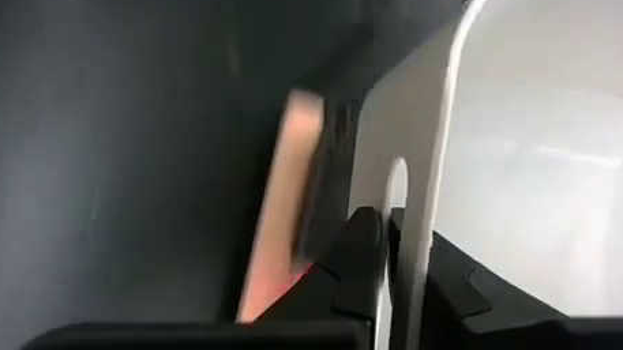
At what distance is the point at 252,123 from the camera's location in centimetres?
38.7

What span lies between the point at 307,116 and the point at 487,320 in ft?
1.000

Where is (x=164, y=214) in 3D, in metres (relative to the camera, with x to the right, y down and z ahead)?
(-0.112, 0.030, 0.353)

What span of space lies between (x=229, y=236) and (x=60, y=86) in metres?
0.167

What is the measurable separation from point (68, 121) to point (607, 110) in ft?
1.121

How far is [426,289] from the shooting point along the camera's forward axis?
0.072m

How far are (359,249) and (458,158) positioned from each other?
3.72 inches

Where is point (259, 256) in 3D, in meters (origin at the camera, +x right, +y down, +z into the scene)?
(-0.037, 0.060, 0.332)

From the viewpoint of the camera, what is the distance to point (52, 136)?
0.332m

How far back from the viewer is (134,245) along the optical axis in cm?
34.2

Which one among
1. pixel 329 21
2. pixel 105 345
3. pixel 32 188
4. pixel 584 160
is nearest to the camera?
pixel 105 345

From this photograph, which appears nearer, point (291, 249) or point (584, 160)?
point (584, 160)

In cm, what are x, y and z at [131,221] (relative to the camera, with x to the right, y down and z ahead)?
(-13.3, 3.4, 34.4)

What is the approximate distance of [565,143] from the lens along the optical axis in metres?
0.170

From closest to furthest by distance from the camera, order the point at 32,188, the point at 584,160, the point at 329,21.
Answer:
the point at 584,160 < the point at 32,188 < the point at 329,21

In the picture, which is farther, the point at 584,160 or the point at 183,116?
the point at 183,116

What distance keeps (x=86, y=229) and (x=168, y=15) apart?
18.1 centimetres

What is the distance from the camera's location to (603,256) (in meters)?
0.174

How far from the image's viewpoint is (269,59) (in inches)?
15.73

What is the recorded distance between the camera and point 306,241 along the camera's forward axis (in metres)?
0.338

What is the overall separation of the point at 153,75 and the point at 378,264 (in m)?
0.331

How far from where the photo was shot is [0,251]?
1.027 ft
